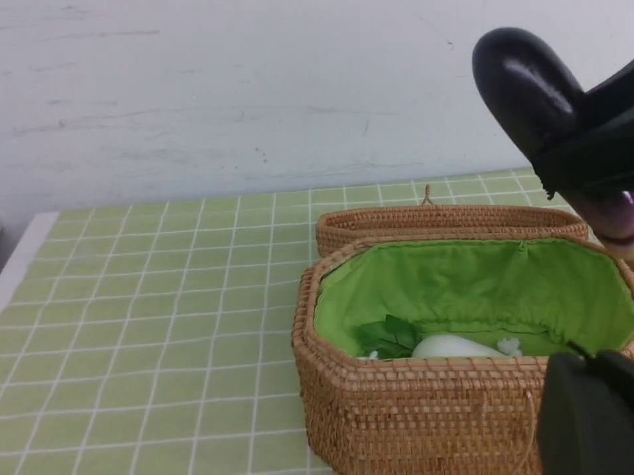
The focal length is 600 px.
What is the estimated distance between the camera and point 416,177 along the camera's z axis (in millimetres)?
816

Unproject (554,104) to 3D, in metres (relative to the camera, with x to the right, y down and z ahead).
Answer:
(0.129, -0.073, 0.320)

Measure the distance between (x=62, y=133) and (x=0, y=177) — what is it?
113 mm

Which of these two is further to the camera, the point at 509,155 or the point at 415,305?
the point at 509,155

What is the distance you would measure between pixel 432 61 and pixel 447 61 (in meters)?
0.02

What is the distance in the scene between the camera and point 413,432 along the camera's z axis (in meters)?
0.41

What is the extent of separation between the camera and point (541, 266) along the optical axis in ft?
1.66

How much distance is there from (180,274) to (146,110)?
0.21 meters

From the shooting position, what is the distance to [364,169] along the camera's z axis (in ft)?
2.65

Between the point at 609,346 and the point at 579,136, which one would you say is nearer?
the point at 579,136

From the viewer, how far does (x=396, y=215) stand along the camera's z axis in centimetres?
64.6

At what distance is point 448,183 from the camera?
0.81 meters

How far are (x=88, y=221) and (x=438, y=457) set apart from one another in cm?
58.5

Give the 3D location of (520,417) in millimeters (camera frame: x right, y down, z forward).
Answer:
(138, 123, 396)

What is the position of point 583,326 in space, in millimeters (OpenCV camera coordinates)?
(220, 74, 482)

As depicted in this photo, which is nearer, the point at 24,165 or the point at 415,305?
the point at 415,305

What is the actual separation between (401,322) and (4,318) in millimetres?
434

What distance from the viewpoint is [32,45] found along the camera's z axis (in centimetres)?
70.0

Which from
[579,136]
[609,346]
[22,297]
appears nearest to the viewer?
[579,136]

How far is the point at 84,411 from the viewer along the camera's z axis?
549 mm

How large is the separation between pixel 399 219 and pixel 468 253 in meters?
0.15

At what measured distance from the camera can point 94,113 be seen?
0.75 meters

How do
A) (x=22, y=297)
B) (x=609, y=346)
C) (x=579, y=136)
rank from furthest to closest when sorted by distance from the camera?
(x=22, y=297)
(x=609, y=346)
(x=579, y=136)
